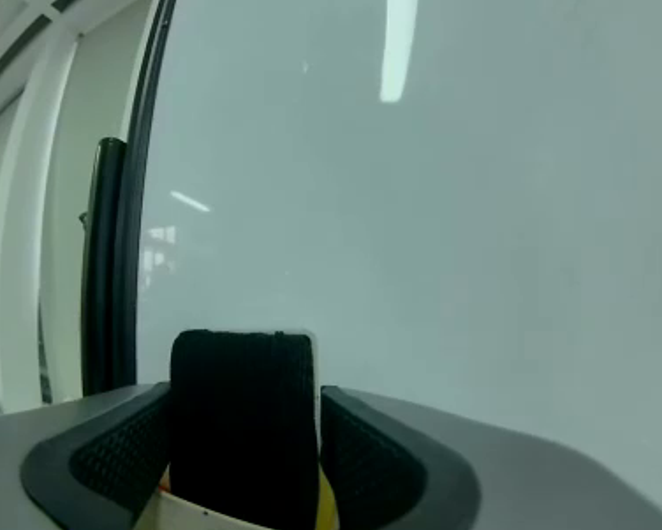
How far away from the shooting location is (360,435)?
0.266 ft

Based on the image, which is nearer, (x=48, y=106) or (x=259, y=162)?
(x=259, y=162)

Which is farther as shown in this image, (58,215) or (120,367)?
(58,215)

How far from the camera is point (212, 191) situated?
0.416ft

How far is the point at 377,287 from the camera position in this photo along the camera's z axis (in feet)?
0.390

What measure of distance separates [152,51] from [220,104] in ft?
0.328

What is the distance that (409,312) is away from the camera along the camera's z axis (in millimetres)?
117

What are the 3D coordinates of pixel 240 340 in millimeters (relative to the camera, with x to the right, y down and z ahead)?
(-35, 31, 100)

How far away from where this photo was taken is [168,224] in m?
0.127

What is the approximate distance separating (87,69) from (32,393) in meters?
1.736

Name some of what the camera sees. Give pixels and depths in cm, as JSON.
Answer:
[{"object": "whiteboard", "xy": [474, 147], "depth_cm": 12.1}, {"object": "eraser", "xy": [245, 412], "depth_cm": 9.2}]

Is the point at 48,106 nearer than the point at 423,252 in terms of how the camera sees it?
No

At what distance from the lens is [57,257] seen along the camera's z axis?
2.486 feet

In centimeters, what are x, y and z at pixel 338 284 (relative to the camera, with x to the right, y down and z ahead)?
(0.4, 0.9, 12.0)

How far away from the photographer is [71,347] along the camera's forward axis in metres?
0.746

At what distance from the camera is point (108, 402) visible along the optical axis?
65 mm

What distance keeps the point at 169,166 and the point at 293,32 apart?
114mm

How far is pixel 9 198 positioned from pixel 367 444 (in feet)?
5.024
